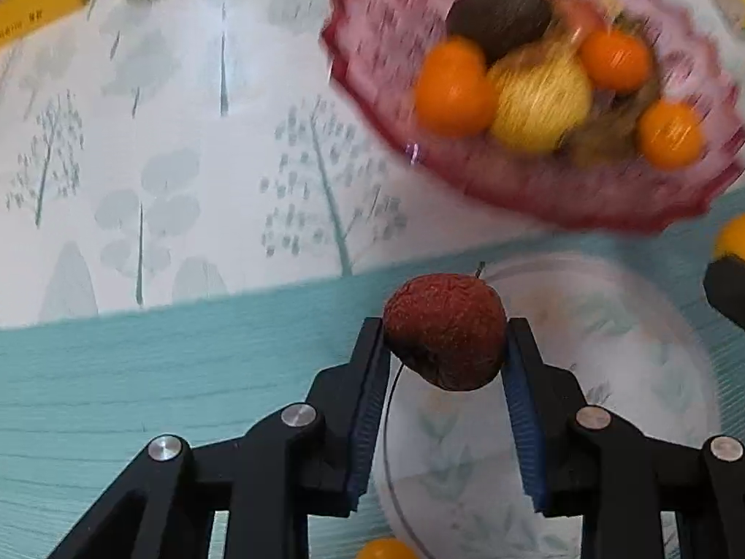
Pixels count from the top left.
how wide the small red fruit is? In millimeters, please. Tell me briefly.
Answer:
The real width of the small red fruit is roughly 30 millimetres.
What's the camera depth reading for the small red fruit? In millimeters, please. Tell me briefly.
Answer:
The small red fruit is at a depth of 105 millimetres.
